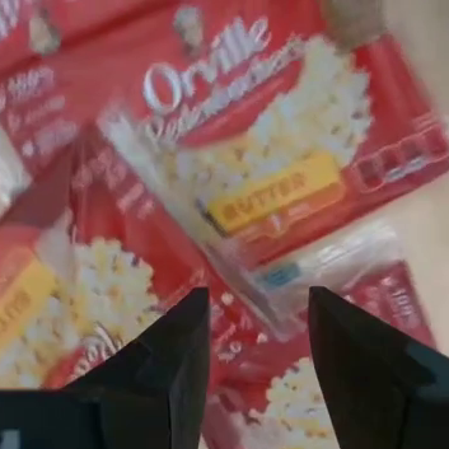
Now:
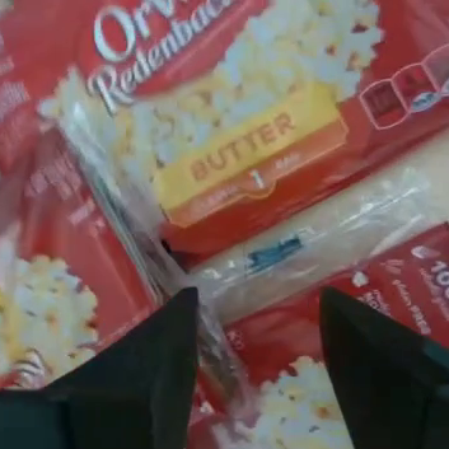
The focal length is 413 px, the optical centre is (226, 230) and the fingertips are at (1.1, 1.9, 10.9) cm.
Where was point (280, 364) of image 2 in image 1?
[286, 363]
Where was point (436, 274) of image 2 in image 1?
[397, 297]
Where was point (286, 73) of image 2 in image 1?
[303, 142]
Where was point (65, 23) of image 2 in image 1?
[117, 73]
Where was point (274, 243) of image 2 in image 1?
[281, 269]
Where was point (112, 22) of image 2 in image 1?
[161, 79]
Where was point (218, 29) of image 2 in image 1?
[252, 99]
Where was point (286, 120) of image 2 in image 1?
[300, 178]
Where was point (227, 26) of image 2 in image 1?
[260, 97]
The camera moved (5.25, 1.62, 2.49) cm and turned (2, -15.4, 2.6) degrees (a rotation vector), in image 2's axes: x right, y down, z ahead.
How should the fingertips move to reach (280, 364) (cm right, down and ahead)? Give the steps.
Same point in image 1: (286, 363)
Lens distortion: small
Without the rotation = (286, 363) rotated by (-2, 15.4, -2.6) degrees = (416, 385)
Shift in x = 416 - 280 = 136 px
Pixels from centre = 416 - 226 = 190 px
Depth = (focal length * move right - pixels from centre * move ahead) / shift = (413 * 5.25 - 190 * 2.49) / 136 = (2168.25 - 473.1) / 136 = 1695.15 / 136 = 12.5 cm
Right of the camera = (x - centre x) * depth / focal length = (280 - 226) * 12.5 / 413 = 1.6 cm
Down from the camera = (y - centre y) * depth / focal length = (364 - 230) * 12.5 / 413 = 4.1 cm
Offset = (right, down, depth) - fingertips = (1.6, 4.1, 12.5) - (1.1, 1.9, 10.9) = (0.5, 2.2, 1.6) cm
Between the fingers? no
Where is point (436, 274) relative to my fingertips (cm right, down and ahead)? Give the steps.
Same point in image 1: (397, 297)
Lens distortion: small
Without the rotation = (397, 297) rotated by (-2, 15.4, -2.6) degrees = (553, 313)
Shift in x = 553 - 436 = 117 px
Pixels from centre = 553 - 226 = 327 px
Depth = (focal length * move right - pixels from centre * move ahead) / shift = (413 * 5.25 - 327 * 2.49) / 117 = (2168.25 - 814.23) / 117 = 1354.02 / 117 = 11.6 cm
Right of the camera = (x - centre x) * depth / focal length = (436 - 226) * 11.6 / 413 = 5.9 cm
Down from the camera = (y - centre y) * depth / focal length = (274 - 230) * 11.6 / 413 = 1.2 cm
Offset = (right, down, depth) - fingertips = (5.9, 1.2, 11.6) - (1.1, 1.9, 10.9) = (4.8, -0.7, 0.7) cm
Between the fingers? maybe
